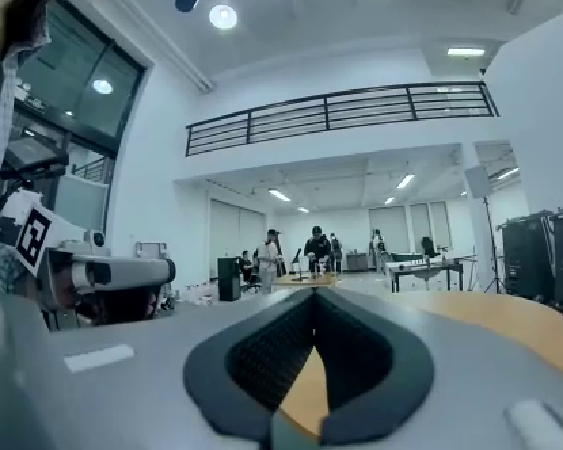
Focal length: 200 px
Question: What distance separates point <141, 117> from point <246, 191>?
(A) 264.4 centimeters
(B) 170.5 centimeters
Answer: A

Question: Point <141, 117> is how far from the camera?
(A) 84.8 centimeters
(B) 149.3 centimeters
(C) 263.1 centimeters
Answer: C

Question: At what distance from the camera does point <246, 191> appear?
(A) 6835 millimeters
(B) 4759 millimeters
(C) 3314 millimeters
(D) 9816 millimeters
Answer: B

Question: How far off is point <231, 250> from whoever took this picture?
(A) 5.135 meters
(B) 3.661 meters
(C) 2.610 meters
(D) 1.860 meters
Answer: A

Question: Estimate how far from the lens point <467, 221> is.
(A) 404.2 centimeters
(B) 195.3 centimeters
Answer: A

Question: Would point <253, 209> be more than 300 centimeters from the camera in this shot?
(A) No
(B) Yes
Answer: B

